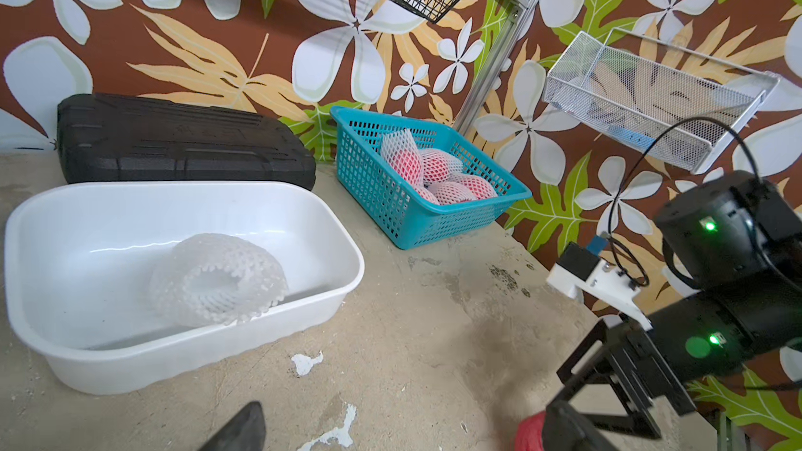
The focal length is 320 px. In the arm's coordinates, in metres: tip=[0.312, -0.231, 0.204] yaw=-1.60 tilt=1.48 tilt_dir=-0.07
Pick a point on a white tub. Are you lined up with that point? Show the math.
White tub: at (73, 353)
Where the gripper would land, going straight down: below the picture
Gap right in the picture ≈ -0.147 m
Gap up in the picture ≈ 0.066 m
Picture right, in the arm's axes = (cos(yaw), sin(yaw)) = (cos(-1.60), sin(-1.60)) = (-0.029, -1.000)
Picture up, in the arm's axes = (-sin(yaw), cos(yaw)) = (1.000, -0.029)
Move = gap right × picture right + gap up × picture up = -0.147 × (-0.029, -1.000) + 0.066 × (1.000, -0.029) = (0.070, 0.145) m
Goal = tip + move = (0.312, -0.231) + (0.070, 0.145) = (0.382, -0.086) m
Distance to move = √(0.070² + 0.145²) = 0.161 m
Lined up (within 0.02 m)? 0.161 ≥ 0.02, so no
